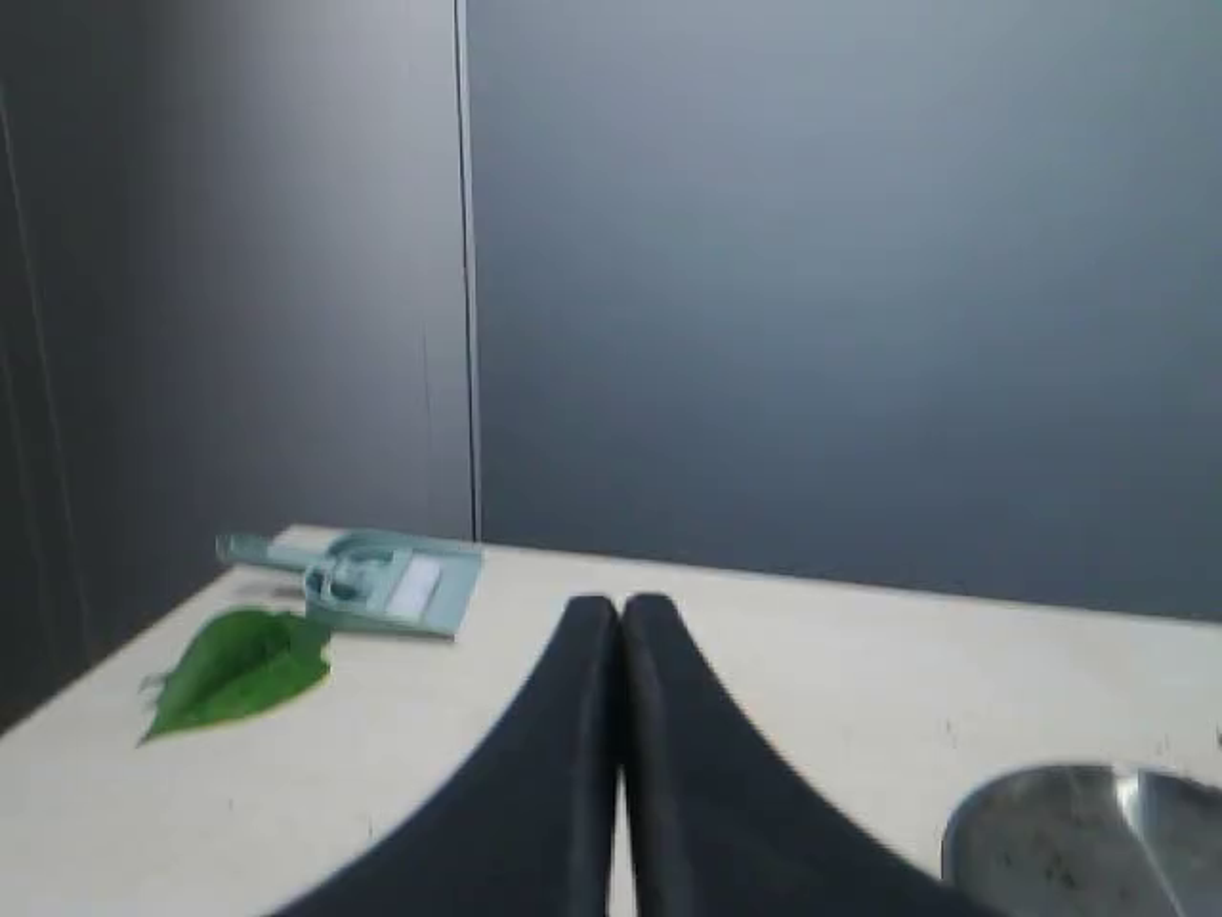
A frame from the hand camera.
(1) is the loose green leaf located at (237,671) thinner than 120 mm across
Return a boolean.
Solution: true
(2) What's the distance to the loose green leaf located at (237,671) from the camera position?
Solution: It's 546 mm away.
